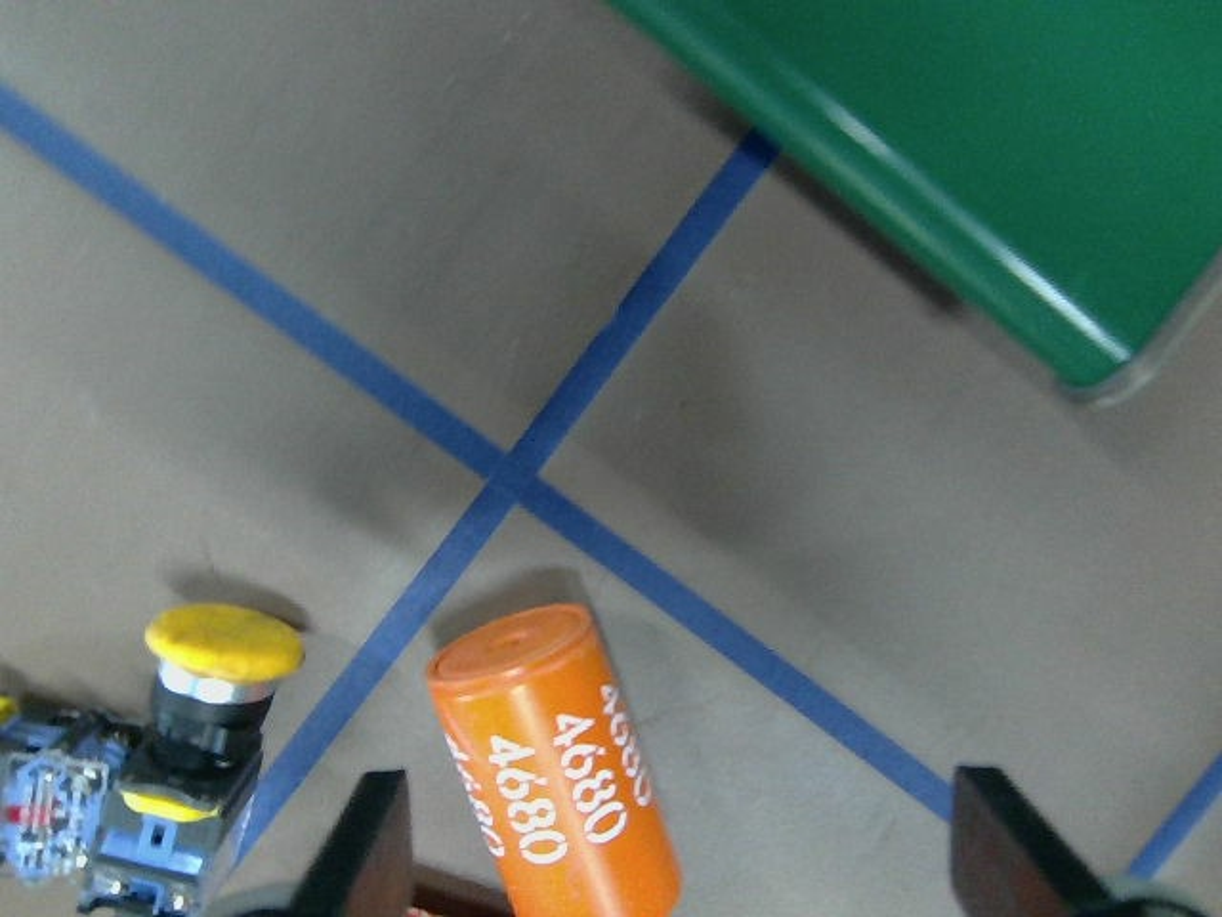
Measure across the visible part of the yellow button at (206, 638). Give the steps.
Real span ≈ 3.7 cm
Endpoints: (148, 626), (302, 660)
Apparent span = √((302 - 148)² + (660 - 626)²) = 158 px
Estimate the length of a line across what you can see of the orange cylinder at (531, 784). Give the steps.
Real span ≈ 4.4 cm
Endpoints: (472, 804), (639, 748)
Apparent span = √((639 - 472)² + (804 - 748)²) = 176 px
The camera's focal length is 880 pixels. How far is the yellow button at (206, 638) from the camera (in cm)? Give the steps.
Distance from the camera = focal length · real span / apparent span = 880 · 3.7 / 158 = 20.6 cm
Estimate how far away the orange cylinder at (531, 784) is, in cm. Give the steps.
Distance from the camera = focal length · real span / apparent span = 880 · 4.4 / 176 = 22.0 cm
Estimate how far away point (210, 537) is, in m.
0.242
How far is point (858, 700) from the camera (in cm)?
26.8
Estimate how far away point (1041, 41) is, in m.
0.176
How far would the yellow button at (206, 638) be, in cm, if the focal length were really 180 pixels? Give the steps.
Distance from the camera = focal length · real span / apparent span = 180 · 3.7 / 158 = 4.2 cm
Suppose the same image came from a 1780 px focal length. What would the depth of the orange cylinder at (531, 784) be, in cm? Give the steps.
Distance from the camera = focal length · real span / apparent span = 1780 · 4.4 / 176 = 44.5 cm
